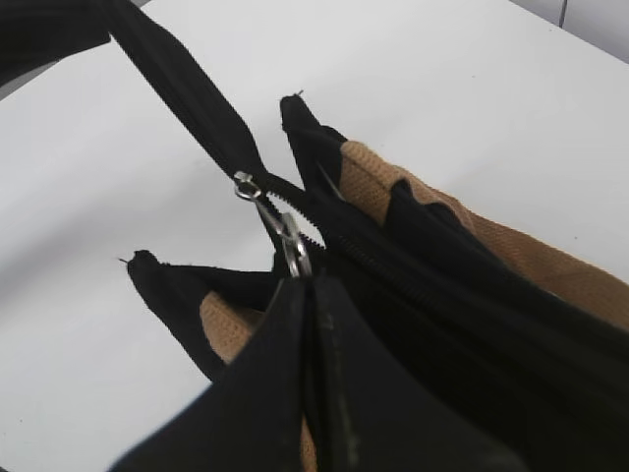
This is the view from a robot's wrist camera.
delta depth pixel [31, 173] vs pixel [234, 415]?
42.0 centimeters
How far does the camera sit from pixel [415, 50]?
43.3 centimeters
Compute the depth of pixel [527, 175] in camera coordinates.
35.1 centimeters
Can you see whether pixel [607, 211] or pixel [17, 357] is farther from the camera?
pixel [17, 357]
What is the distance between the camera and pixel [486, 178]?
35.8 centimeters
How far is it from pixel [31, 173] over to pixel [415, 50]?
39.1 centimeters
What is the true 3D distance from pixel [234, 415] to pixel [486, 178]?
32.7 centimeters
